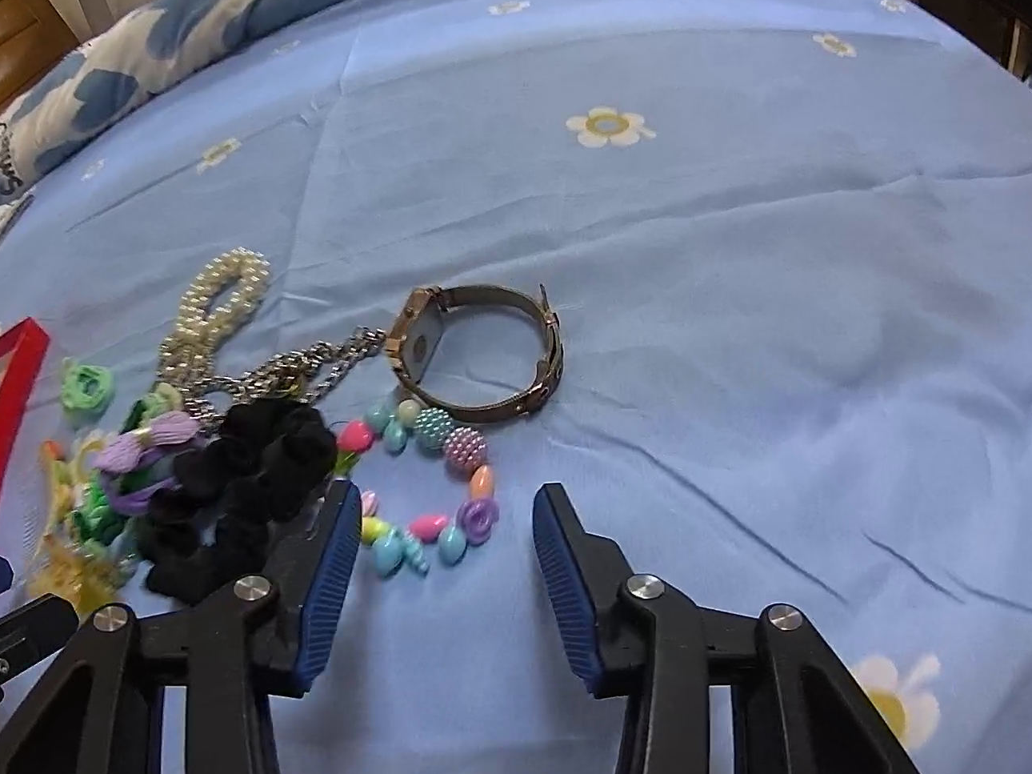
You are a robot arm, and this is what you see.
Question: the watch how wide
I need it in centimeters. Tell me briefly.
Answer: Width-wise, the watch comes in at 6.1 centimeters.

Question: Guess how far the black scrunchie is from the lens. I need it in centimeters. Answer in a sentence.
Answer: From the look of it, the black scrunchie is 15.0 centimeters from the camera.

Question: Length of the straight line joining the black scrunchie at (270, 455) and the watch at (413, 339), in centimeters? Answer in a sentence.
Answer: In the real scene, the black scrunchie at (270, 455) and the watch at (413, 339) are separated by 6.4 centimeters, point to point.

